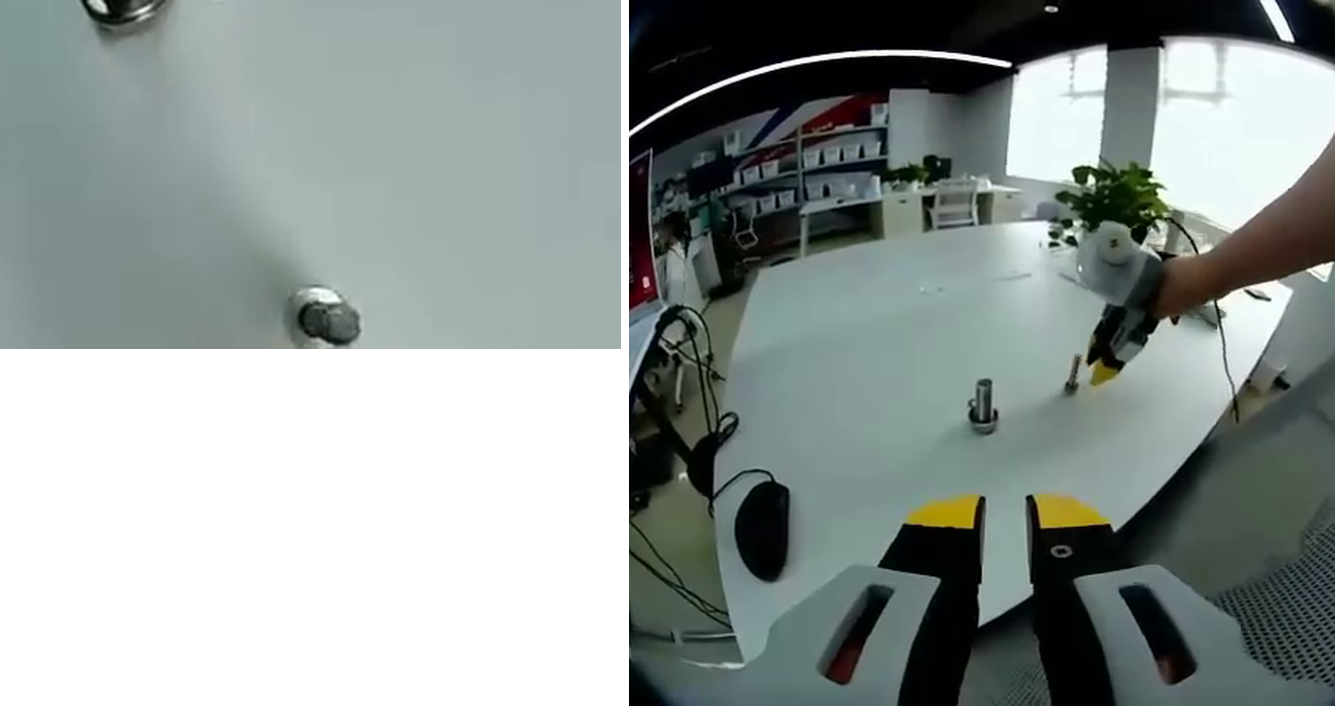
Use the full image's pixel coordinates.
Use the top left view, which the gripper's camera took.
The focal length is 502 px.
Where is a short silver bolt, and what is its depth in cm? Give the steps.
Position in the image: (325, 314)
Edge pixels: (291, 316), (360, 316)
Size in pixels = 360 - 291 = 69 px
Physical size ≈ 2.3 cm
Distance from the camera = focal length × physical size / size in pixels = 502 × 2.3 / 69 = 16.7 cm
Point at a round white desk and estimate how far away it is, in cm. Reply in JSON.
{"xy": [579, 81], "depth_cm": 19.0}
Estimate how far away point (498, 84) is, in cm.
18.7
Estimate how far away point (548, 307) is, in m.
0.167
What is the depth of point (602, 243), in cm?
17.4
